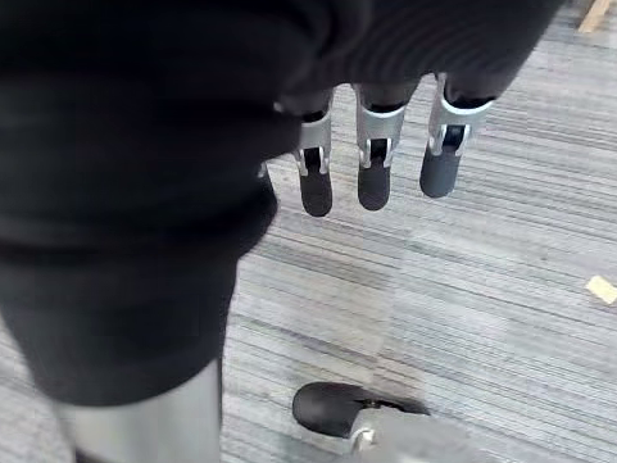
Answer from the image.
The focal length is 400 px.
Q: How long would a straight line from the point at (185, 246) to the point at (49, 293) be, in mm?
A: about 19 mm
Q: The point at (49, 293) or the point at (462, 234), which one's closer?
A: the point at (49, 293)
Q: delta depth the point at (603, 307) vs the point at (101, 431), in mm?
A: about 456 mm
